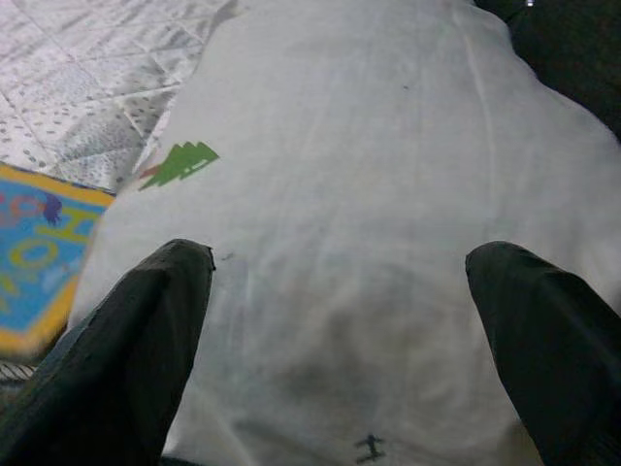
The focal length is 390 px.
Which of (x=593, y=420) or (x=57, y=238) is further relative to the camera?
(x=57, y=238)

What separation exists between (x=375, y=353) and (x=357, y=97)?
141 millimetres

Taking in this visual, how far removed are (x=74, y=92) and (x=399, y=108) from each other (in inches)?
17.84

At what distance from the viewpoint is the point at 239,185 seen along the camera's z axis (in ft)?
0.698

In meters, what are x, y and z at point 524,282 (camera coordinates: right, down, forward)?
(0.043, 0.011, 0.078)

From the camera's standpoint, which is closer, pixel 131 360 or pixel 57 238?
pixel 131 360

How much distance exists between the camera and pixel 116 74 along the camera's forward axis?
0.543 meters

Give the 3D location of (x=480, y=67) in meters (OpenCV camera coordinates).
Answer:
(0.109, -0.102, 0.248)

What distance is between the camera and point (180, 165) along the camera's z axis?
235mm

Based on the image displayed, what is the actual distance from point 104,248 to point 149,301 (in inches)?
7.02

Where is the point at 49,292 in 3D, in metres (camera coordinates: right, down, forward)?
(-0.200, 0.049, 0.307)

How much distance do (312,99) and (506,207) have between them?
0.401 feet

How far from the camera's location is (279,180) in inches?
8.17

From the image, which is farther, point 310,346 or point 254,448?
point 254,448

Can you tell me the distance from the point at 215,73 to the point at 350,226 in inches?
7.35

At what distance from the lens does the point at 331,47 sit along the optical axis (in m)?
0.265

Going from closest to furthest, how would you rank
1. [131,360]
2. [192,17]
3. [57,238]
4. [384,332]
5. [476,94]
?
[131,360]
[384,332]
[476,94]
[57,238]
[192,17]

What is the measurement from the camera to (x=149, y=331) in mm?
66

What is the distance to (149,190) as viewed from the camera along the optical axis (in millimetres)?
230

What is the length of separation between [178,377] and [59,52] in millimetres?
644

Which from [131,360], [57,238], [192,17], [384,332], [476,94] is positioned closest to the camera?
[131,360]

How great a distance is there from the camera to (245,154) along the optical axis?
0.732 feet

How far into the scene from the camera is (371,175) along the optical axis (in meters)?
0.198
